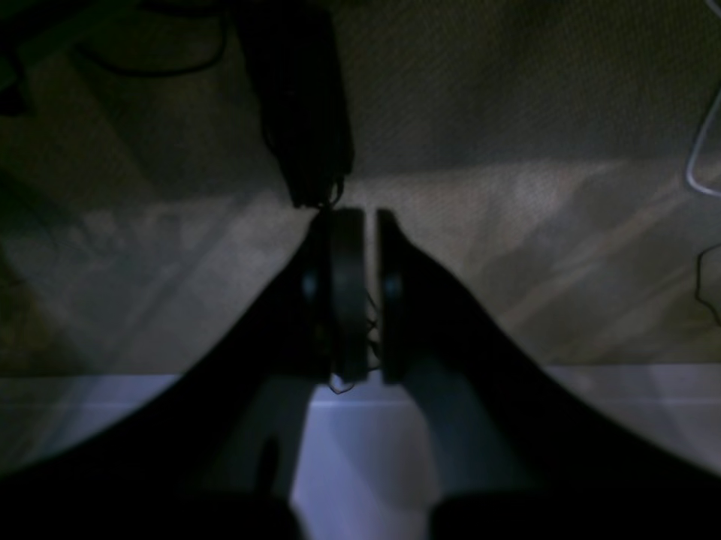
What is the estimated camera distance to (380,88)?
612 millimetres

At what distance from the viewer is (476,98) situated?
2.023 ft

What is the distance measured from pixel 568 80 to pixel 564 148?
4.47 inches

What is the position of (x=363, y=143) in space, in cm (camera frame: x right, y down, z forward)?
(0.5, -20.8, 67.9)

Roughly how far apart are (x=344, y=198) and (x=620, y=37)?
473 millimetres

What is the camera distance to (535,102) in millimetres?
615

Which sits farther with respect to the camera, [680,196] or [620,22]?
[680,196]

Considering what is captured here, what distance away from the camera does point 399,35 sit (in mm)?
560

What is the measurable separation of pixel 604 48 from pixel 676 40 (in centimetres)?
9.3

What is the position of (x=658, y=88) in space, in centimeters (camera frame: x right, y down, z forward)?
(43.7, -26.6, 59.1)

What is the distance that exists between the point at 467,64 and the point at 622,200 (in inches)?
15.60

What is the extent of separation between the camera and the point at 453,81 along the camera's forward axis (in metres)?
0.60

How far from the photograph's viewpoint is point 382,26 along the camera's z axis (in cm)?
55.3

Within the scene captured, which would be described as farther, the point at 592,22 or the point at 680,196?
the point at 680,196

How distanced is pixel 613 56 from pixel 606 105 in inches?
2.89

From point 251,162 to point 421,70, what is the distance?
12.43 inches

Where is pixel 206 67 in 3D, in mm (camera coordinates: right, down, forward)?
(-220, -290, 593)

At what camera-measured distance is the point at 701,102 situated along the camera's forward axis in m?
0.60

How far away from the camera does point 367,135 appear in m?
0.67

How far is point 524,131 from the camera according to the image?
65.1 cm
